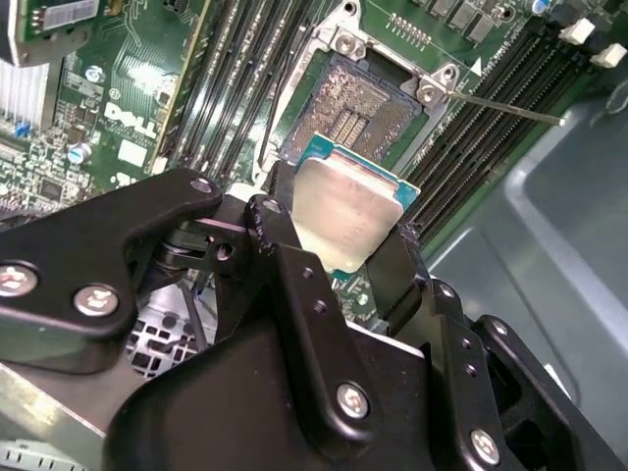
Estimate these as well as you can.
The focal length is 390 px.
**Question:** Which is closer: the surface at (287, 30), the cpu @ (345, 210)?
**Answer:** The cpu @ (345, 210)

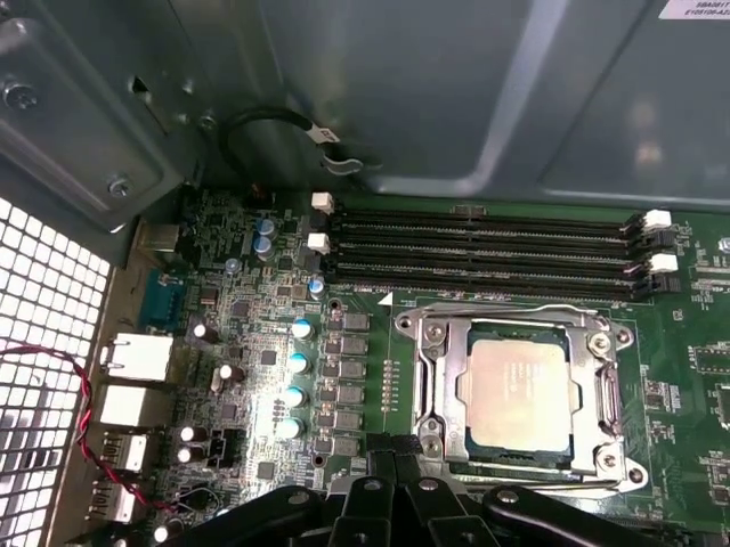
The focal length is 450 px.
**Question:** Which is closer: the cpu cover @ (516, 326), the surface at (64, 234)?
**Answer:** The surface at (64, 234)

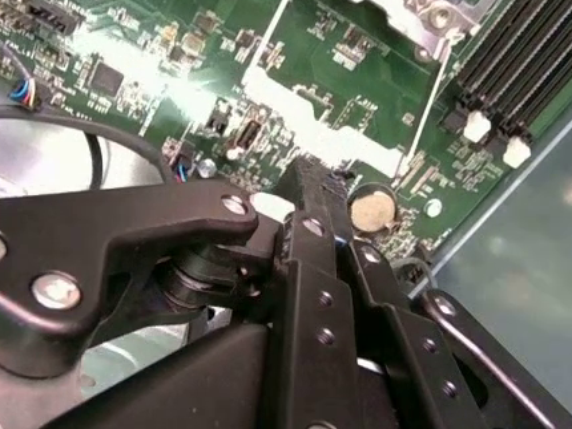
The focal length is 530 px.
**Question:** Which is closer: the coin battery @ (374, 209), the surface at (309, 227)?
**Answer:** The surface at (309, 227)

